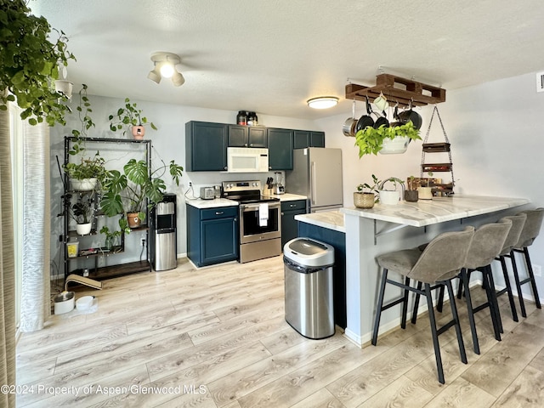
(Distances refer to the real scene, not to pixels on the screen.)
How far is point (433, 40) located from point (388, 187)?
2.42 meters

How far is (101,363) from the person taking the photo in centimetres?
201

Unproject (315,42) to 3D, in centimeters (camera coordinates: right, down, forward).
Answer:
(34, -125, 217)

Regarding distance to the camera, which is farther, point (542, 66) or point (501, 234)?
point (542, 66)

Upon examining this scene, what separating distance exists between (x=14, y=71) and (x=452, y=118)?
393cm

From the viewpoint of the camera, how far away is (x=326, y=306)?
89.4 inches

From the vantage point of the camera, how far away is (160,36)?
2.05 metres

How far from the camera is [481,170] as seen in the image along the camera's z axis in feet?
10.4

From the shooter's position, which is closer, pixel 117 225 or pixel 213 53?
pixel 213 53

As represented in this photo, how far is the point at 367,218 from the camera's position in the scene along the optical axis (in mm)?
2145

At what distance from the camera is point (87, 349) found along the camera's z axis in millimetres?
2162

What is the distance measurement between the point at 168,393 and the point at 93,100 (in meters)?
3.57

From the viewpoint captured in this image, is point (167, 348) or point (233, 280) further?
point (233, 280)

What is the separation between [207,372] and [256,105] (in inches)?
139

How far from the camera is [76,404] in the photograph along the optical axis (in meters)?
1.65

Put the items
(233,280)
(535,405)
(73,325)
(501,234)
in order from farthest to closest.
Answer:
(233,280) > (73,325) > (501,234) > (535,405)

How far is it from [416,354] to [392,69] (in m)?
2.48

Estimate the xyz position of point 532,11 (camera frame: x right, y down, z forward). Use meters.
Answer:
(1.61, -1.19, 1.73)

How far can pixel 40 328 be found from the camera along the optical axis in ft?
7.98

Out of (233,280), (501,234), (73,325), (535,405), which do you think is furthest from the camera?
(233,280)

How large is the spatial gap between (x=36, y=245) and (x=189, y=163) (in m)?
2.17

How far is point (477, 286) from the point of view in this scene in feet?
10.8

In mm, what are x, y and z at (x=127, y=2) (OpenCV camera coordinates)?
(-850, -1183, 1643)
